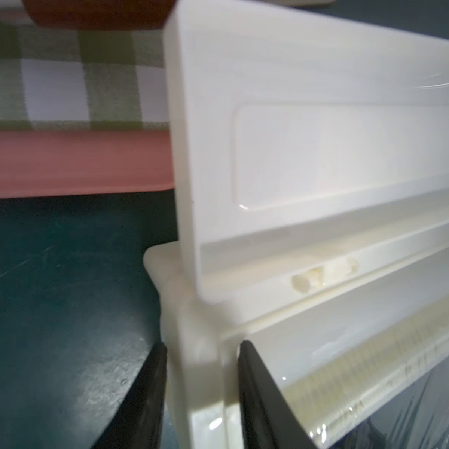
measured fingertip distance to the plastic wrap at column 422, row 420: 411 mm
